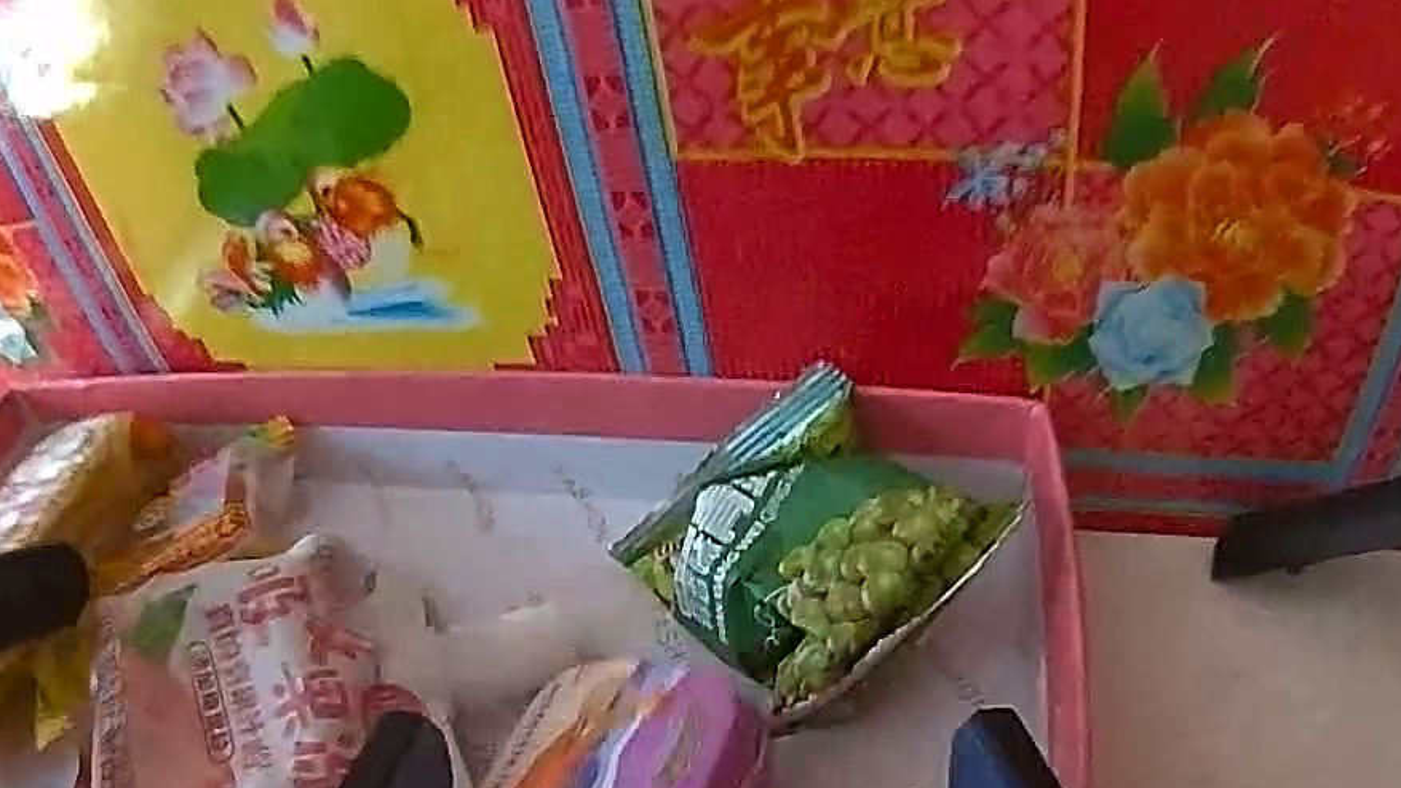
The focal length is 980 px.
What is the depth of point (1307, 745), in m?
0.15
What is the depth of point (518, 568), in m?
0.20
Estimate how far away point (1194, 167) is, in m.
0.14
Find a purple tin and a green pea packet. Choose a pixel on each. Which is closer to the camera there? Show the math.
Purple tin: pixel (627, 772), depth ≈ 14.4 cm
Green pea packet: pixel (796, 549), depth ≈ 16.5 cm
Depths: 14.4 < 16.5
Closer: purple tin
